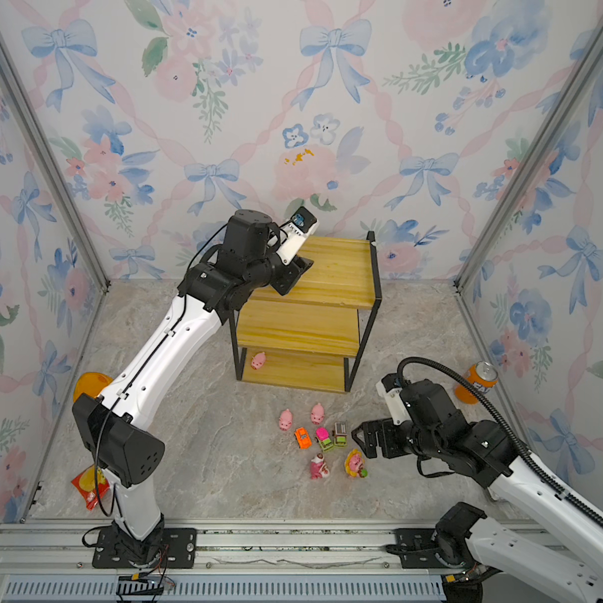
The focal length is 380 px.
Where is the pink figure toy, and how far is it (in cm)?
(319, 470), 81.7 cm
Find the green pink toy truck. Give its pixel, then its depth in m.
(321, 434), 0.878 m
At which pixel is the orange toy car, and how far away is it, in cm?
(303, 440), 87.7 cm
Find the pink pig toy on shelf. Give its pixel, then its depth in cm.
(257, 362), 99.7 cm
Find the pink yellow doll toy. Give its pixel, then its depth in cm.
(355, 464), 81.7 cm
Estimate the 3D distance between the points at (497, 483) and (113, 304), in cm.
106.3
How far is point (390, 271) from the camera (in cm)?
122.9
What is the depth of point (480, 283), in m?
1.176
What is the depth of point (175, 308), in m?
0.510
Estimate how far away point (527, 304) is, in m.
0.968
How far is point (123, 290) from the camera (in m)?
1.215
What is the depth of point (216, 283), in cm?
51.6
